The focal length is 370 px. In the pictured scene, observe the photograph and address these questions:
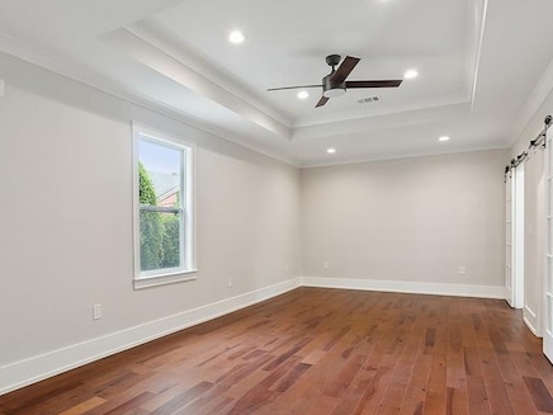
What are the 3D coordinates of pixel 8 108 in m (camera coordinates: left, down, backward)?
(1.95, -0.71, -2.60)

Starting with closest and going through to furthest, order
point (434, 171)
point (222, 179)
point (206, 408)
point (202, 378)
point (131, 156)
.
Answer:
point (206, 408) < point (202, 378) < point (131, 156) < point (222, 179) < point (434, 171)

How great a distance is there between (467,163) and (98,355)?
6283mm

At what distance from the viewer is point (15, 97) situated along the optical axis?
266 cm

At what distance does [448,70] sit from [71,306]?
14.0 feet

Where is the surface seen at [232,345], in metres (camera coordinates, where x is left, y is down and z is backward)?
(0.45, 1.38, -3.59)

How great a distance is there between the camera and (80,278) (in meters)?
3.04

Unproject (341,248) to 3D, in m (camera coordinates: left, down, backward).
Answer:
(-1.26, 0.82, -7.41)

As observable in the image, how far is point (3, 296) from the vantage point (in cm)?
247

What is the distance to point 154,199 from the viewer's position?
4.08 metres

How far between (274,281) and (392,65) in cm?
396

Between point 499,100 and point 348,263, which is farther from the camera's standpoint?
point 348,263

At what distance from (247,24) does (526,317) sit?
4.52 m

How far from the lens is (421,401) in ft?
8.11

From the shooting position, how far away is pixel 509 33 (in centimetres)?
278

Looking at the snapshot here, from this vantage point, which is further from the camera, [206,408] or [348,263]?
[348,263]

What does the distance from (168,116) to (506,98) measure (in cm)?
360

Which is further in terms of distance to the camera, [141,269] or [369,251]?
[369,251]

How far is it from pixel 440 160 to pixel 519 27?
14.1 feet

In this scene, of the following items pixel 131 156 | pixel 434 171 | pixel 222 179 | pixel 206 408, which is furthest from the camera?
pixel 434 171

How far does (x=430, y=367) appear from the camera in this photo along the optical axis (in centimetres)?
311

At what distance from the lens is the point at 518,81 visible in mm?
3696

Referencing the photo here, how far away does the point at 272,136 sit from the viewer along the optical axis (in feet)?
17.8
